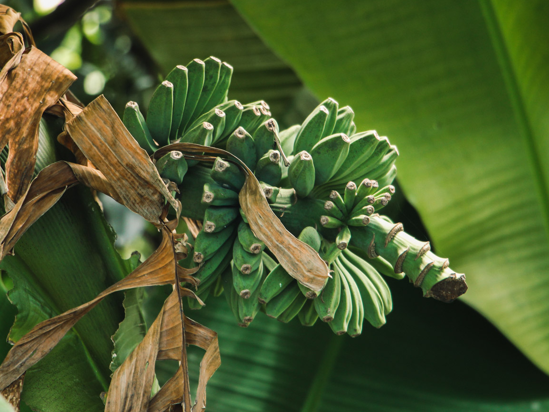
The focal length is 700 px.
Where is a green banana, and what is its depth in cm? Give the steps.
Location: (354, 300)
Edges: (340, 256), (360, 333)
Size in the image = √((360 − 340)² + (333 − 256)²) = 80 px
Physical size ≈ 10.4 cm
Distance from the camera = focal length × physical size / size in the image = 700 × 10.4 / 80 = 91.0 cm
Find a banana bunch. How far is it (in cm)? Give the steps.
Location: (297, 194)
Edges: (152, 97), (451, 299)
Size in the image = √((451 − 152)² + (299 − 97)²) = 361 px
Physical size ≈ 45.7 cm
Distance from the camera = focal length × physical size / size in the image = 700 × 45.7 / 361 = 88.6 cm
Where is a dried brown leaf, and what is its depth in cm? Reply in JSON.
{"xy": [67, 320], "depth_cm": 81.5}
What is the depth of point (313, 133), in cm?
89.2
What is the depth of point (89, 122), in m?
0.807
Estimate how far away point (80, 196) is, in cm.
88.0
